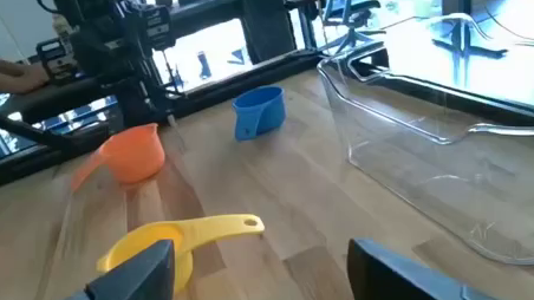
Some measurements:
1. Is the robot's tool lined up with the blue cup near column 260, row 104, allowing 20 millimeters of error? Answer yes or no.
No.
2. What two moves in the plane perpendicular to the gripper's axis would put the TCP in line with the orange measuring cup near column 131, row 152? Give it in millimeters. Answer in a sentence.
Move 143 millimeters to the left and 79 millimeters down.
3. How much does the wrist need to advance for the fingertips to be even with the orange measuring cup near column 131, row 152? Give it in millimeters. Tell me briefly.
Approx. 401 millimeters.
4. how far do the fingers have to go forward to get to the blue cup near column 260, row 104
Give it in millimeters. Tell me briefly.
427 millimeters.
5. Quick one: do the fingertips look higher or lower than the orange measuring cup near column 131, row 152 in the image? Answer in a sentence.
The fingertips are lower in the image.
